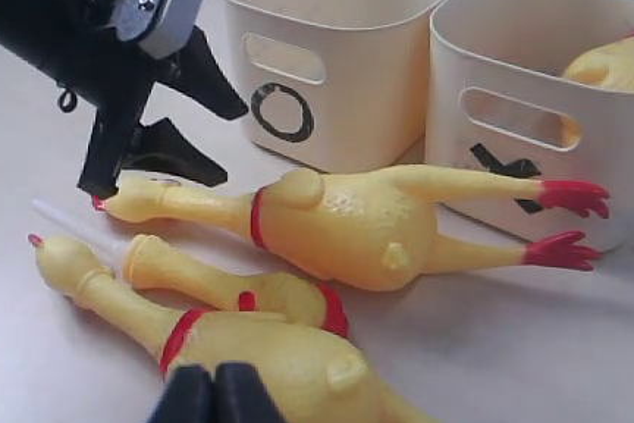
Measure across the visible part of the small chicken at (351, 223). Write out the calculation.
Actual span ~ 7.5 cm
Edge pixels: (350, 175), (353, 287)
Apparent span = sqrt((353 - 350)**2 + (287 - 175)**2) = 112 px
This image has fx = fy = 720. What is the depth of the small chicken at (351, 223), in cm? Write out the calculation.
Distance = focal length * actual span / apparent span = 720 * 7.5 / 112 = 48.2 cm
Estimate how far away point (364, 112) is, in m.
0.564
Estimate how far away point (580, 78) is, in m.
0.554
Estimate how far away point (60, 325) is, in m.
0.520
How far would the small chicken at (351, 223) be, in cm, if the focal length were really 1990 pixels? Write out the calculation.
Distance = focal length * actual span / apparent span = 1990 * 7.5 / 112 = 133.3 cm
